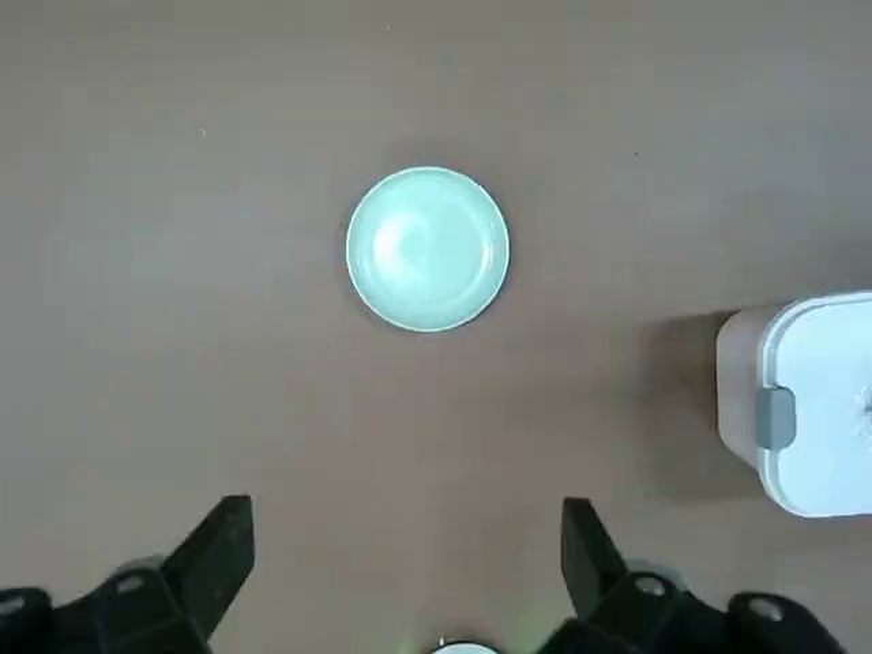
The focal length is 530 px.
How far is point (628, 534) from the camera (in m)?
0.722
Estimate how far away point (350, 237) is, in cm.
64.6
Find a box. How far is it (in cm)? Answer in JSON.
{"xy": [804, 401], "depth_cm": 55.2}
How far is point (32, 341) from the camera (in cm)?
67.2
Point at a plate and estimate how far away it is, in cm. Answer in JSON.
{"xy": [428, 250], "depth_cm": 65.8}
